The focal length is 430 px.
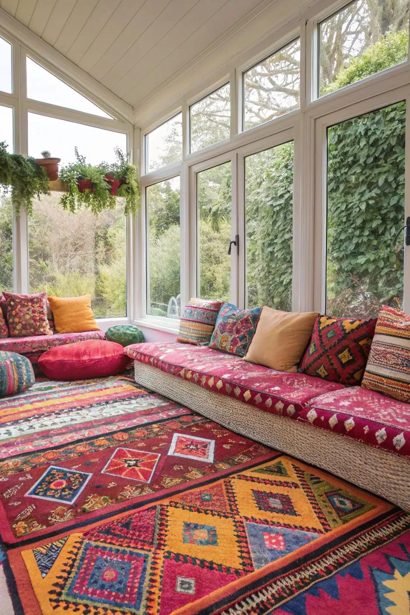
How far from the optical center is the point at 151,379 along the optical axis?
3810 millimetres

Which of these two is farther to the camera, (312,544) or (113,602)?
(312,544)

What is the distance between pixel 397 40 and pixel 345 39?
47cm

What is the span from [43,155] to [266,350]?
139 inches

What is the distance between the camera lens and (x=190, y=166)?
4679 mm

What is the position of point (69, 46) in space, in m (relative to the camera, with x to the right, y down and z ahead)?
(-1.55, -2.98, 4.91)

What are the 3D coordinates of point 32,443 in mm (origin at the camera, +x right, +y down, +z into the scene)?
(-1068, 843, 2592)

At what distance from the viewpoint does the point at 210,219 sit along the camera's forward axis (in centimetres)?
443

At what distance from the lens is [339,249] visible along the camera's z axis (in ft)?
10.1

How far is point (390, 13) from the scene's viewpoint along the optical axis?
8.89ft

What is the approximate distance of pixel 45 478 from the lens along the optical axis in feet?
7.00

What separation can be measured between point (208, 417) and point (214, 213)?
2184 millimetres

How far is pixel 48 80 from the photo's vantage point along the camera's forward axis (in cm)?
509

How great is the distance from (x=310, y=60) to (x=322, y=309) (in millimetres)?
1864

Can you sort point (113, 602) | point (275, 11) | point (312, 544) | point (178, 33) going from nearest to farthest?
point (113, 602), point (312, 544), point (275, 11), point (178, 33)

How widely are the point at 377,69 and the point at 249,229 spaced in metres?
1.55

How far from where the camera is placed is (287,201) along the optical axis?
3499mm

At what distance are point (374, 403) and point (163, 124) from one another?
14.4ft

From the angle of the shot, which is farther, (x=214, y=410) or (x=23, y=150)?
(x=23, y=150)

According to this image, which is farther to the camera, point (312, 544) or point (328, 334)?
point (328, 334)

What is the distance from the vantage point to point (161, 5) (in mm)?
3950

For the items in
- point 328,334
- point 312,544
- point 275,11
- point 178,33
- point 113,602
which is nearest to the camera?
point 113,602

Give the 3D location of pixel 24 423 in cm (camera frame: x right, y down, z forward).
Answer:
(-126, 82, 294)
